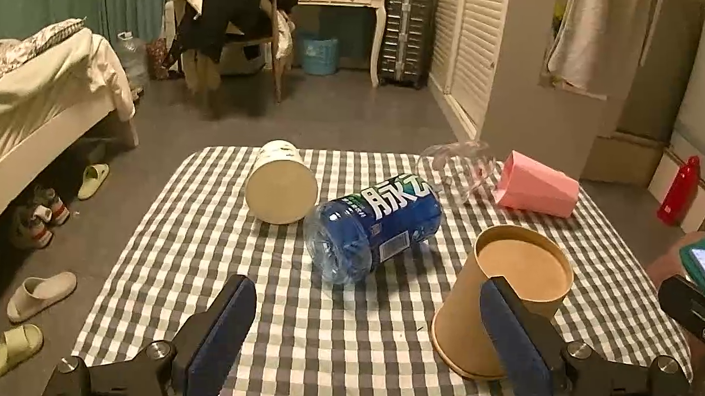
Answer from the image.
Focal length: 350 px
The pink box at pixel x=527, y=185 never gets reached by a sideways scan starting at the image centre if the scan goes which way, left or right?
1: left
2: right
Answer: 1
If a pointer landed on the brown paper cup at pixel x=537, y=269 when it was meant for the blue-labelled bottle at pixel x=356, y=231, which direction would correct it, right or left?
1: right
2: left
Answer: 2
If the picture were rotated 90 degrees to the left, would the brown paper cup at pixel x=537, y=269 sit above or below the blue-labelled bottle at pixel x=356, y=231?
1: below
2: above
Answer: 2
